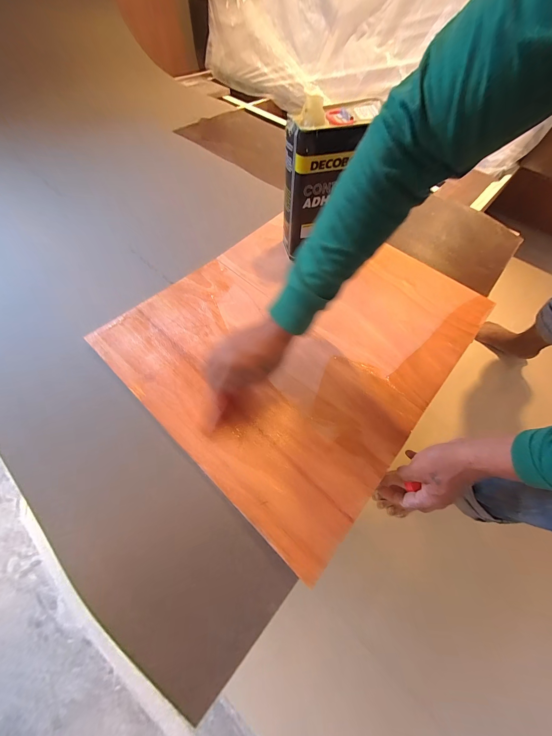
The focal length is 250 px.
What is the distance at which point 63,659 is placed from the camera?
0.483 meters

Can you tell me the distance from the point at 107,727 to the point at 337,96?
1.931m

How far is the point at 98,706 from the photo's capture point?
0.455 metres

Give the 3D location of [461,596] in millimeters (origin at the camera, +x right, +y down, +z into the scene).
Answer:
(705, 867, 945)

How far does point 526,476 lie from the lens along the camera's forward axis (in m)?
0.286

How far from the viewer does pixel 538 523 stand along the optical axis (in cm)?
35.7

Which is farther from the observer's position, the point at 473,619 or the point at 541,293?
the point at 541,293

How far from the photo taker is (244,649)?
31.8 cm

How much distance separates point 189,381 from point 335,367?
0.890 ft

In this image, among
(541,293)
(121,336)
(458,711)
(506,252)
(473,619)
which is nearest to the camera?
(121,336)

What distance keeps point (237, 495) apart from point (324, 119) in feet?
1.992

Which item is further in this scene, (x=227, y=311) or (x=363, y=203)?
(x=227, y=311)

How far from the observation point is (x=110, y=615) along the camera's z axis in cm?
30.9

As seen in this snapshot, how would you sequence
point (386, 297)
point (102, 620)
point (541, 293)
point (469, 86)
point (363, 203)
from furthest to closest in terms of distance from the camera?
point (541, 293)
point (386, 297)
point (102, 620)
point (363, 203)
point (469, 86)

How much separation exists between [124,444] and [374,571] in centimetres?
114.7

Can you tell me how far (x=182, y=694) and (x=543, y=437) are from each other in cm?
51.8

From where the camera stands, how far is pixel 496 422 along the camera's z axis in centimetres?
90.9

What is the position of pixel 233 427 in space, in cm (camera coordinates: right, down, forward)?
(-6.9, 9.7, 40.3)

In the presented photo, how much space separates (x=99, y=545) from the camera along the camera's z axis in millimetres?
335

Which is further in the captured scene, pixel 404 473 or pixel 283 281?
pixel 283 281

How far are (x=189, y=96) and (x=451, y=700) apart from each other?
243.1 centimetres

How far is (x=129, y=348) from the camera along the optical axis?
0.462m

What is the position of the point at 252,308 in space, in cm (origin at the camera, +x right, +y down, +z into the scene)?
(-5.0, -12.5, 52.8)
